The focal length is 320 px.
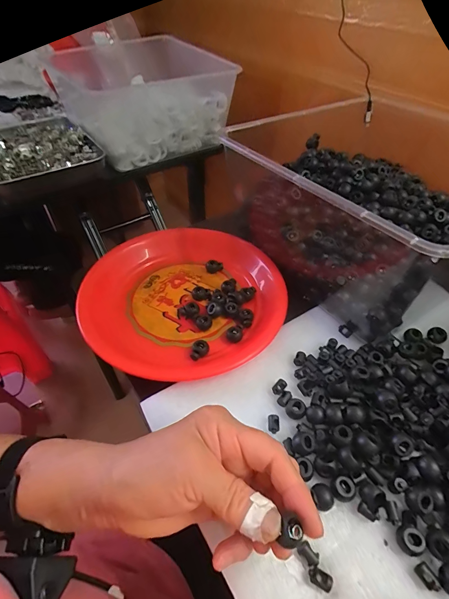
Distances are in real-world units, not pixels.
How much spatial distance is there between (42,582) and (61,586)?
0.014m

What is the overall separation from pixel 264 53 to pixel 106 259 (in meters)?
0.881

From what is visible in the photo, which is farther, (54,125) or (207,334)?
(54,125)

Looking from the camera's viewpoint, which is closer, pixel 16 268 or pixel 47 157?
pixel 47 157

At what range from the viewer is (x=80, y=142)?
58.6cm

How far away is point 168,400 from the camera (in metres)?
0.302

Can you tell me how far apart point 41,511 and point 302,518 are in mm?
176

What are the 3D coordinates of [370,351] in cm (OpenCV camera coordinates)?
(14.5, 5.2, 32.3)

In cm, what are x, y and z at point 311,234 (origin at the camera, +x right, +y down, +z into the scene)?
(9.7, -7.3, 36.3)

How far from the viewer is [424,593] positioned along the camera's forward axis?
20.9 cm

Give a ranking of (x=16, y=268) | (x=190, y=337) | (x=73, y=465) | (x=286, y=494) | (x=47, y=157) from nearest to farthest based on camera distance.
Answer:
(x=286, y=494) → (x=73, y=465) → (x=190, y=337) → (x=47, y=157) → (x=16, y=268)

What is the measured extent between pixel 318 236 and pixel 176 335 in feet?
0.629

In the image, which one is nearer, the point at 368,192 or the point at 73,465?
the point at 73,465

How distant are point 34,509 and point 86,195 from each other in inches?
21.23

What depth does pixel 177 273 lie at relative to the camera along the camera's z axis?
1.367 ft

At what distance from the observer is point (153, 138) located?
0.613 m

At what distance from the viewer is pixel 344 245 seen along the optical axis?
14.09 inches

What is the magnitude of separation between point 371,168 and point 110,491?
446 mm

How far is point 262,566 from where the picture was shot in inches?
8.55

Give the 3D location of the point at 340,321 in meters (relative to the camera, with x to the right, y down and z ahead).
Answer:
(0.128, 0.024, 0.355)

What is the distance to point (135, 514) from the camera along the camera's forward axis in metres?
0.194

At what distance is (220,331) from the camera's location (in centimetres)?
35.6

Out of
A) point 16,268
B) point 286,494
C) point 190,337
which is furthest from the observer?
point 16,268
